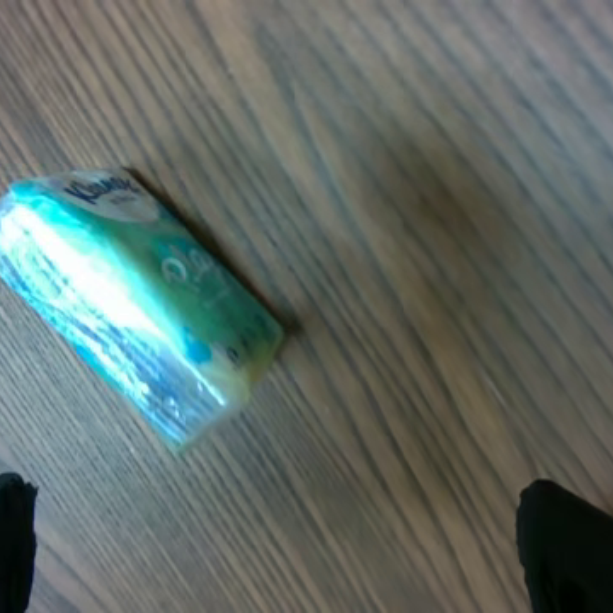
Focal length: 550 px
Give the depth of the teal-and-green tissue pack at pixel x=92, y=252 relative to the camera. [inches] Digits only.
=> 5.3
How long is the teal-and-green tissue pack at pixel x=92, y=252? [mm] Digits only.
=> 78
